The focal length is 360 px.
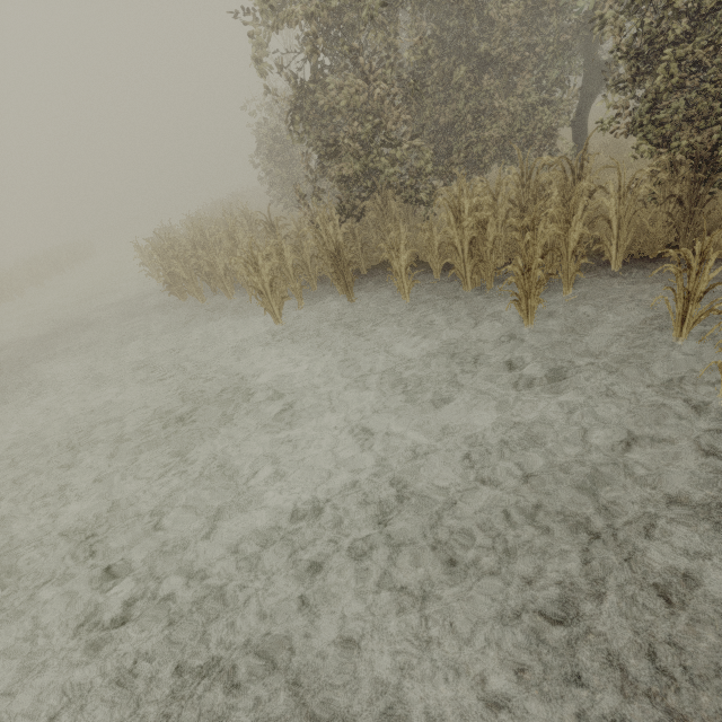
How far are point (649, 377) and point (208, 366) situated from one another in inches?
281

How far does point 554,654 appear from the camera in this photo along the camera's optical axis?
232cm

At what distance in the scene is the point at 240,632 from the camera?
296cm

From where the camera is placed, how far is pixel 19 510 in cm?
506

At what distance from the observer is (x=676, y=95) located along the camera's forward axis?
18.2ft

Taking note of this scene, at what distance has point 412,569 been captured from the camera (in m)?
3.00

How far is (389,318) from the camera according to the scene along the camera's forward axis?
271 inches

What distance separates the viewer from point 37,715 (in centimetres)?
284

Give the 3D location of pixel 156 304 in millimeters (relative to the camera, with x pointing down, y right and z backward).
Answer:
(-2008, -7218, -12727)

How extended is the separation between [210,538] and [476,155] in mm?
10887

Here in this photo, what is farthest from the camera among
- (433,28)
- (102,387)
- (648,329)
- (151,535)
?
(433,28)

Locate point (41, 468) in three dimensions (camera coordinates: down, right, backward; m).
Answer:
(1.73, -5.15, -5.81)

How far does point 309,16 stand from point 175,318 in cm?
791

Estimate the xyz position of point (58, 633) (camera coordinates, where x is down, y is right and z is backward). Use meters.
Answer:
(2.55, -2.83, -3.38)

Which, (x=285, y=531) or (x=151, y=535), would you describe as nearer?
(x=285, y=531)

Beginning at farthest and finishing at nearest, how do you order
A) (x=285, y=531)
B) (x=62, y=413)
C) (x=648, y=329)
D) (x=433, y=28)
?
(x=433, y=28), (x=62, y=413), (x=648, y=329), (x=285, y=531)

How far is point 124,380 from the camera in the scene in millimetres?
7836

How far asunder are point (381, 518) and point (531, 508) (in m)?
1.35

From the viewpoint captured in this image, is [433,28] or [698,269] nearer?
[698,269]

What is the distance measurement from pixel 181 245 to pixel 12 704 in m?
11.6

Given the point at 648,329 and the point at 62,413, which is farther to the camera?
the point at 62,413

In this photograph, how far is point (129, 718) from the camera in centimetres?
267

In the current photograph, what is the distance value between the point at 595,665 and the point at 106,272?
30.0 metres
